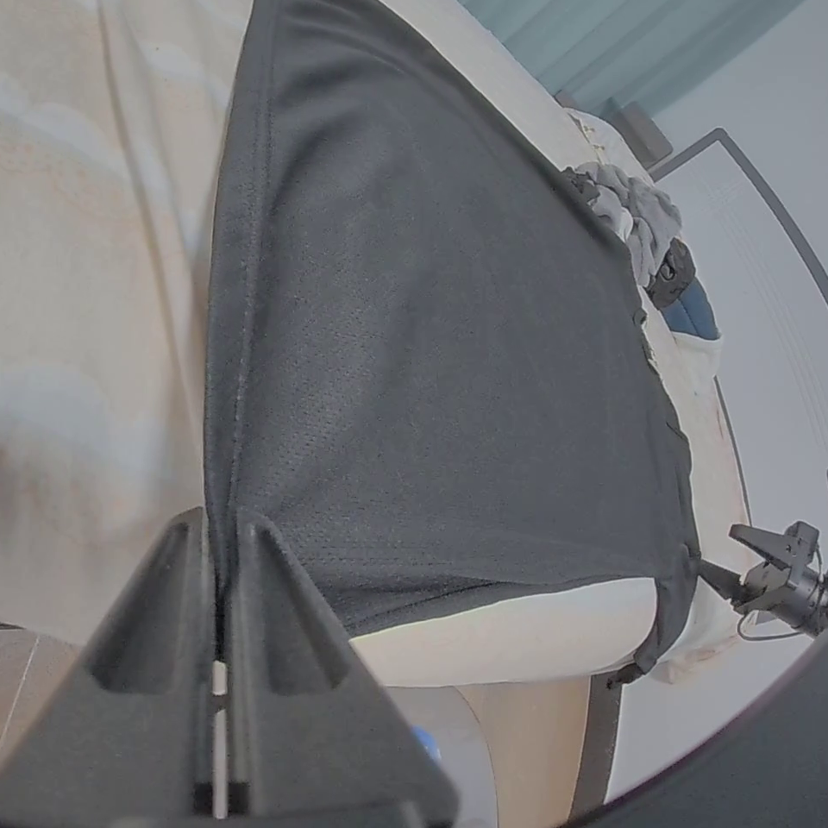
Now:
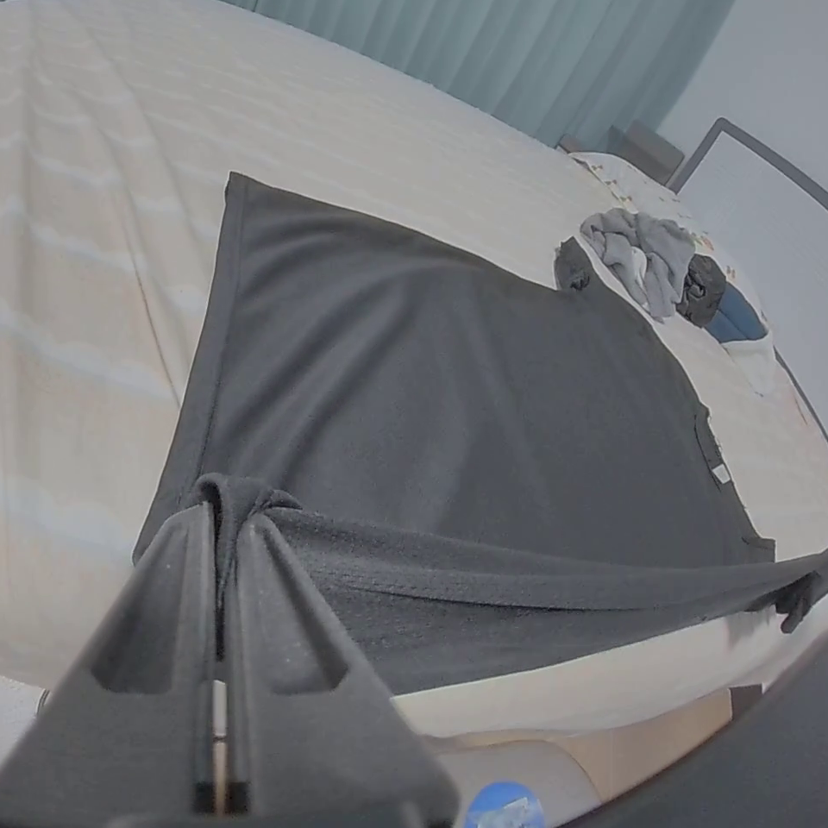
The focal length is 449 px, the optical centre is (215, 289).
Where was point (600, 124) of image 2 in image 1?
[599, 93]
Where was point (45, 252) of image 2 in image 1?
out of view
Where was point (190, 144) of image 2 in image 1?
out of view
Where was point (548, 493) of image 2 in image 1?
[556, 420]
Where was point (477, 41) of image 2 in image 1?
out of view
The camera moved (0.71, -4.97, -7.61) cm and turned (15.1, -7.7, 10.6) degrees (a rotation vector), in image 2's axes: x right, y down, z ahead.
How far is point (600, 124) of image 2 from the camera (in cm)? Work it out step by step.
Same point in image 1: (599, 93)
Lens distortion: too large to triangulate
Depth ≈ 143.0 cm
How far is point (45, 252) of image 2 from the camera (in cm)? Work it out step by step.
Same point in image 1: out of view, so can't triangulate
Depth ≈ 26.0 cm
